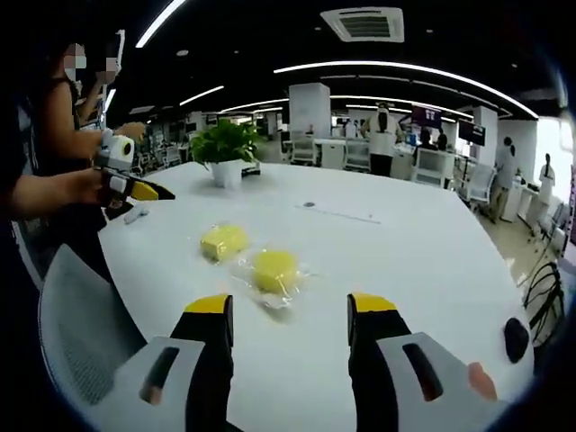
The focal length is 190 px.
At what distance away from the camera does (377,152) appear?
94.02 inches

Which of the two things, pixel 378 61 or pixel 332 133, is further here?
pixel 332 133

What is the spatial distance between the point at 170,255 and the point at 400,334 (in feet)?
1.593

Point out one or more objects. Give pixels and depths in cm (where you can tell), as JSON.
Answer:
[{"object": "white table", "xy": [423, 244], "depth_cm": 40.1}, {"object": "mesh chair", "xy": [81, 333]}, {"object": "bare block", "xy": [225, 241], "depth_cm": 38.8}, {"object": "potted plant", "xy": [225, 148], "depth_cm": 76.4}, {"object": "small dark disc", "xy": [309, 204], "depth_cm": 65.2}]

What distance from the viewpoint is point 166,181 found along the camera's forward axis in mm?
1125

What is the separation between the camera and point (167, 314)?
242 millimetres

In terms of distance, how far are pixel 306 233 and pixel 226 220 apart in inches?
9.76

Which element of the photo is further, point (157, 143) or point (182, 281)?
point (157, 143)

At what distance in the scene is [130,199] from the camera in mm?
819

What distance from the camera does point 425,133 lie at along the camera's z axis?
2.080 meters

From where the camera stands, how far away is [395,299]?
10.55 inches

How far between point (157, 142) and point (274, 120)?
395.0 centimetres

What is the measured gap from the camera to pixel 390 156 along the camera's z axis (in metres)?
2.332

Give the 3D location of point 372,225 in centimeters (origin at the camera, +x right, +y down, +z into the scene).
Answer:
(23.5, 3.8, 50.5)

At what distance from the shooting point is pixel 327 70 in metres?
3.918

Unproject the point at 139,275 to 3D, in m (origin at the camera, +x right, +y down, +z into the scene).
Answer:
(-0.342, 0.145, 0.316)

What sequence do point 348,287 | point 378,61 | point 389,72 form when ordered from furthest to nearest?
1. point 389,72
2. point 378,61
3. point 348,287

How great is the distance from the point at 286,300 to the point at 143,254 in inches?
15.73
